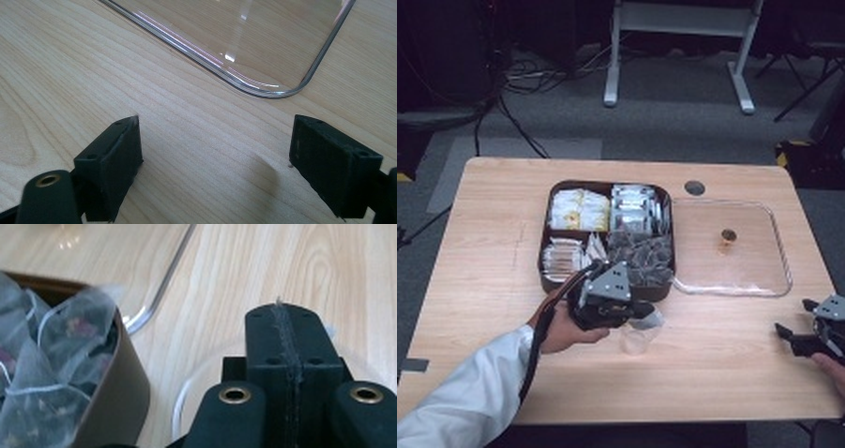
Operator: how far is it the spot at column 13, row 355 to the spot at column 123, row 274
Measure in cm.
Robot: 13.8 centimetres
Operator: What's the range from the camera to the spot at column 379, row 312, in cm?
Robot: 25.0 centimetres
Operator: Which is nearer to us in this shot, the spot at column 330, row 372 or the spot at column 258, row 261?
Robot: the spot at column 330, row 372
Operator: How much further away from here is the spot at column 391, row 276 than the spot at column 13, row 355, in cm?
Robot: 8.8 centimetres
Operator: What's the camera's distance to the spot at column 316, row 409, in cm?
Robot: 8.7 centimetres
